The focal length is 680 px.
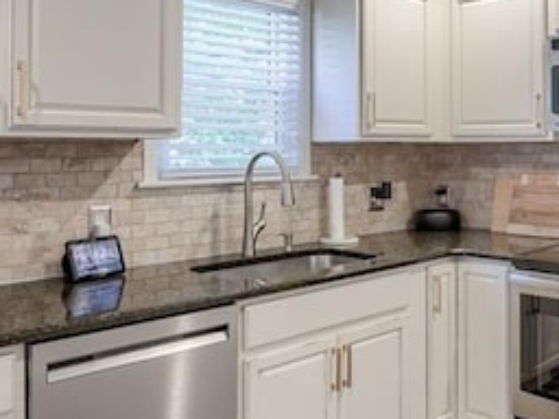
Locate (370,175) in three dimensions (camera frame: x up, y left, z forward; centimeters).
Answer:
(19, -50, 363)

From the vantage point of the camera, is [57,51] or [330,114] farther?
[330,114]

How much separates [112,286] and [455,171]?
2.15m

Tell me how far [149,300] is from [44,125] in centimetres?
63

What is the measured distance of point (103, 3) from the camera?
2326 mm

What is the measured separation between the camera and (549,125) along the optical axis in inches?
118

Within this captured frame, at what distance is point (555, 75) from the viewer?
293cm

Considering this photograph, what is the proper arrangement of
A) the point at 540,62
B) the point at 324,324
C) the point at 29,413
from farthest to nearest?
1. the point at 540,62
2. the point at 324,324
3. the point at 29,413

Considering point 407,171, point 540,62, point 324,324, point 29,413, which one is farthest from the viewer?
point 407,171

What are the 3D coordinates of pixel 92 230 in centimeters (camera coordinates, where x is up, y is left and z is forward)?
(-6, 65, 267)

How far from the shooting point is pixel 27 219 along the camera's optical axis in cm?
257

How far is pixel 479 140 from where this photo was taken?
3.34m

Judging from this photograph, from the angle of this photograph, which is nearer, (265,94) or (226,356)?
(226,356)

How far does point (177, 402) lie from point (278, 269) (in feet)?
2.73

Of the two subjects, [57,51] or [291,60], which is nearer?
[57,51]

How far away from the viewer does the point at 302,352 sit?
250 cm

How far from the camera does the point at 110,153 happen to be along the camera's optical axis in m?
2.73

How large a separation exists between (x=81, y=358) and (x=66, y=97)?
81 cm

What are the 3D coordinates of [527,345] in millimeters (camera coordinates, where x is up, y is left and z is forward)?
(-573, -1041, 2775)

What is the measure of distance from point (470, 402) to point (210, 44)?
1.97 meters

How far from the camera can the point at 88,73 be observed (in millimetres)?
2319

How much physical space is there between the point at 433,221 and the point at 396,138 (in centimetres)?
63

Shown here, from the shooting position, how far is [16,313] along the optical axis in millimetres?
2109
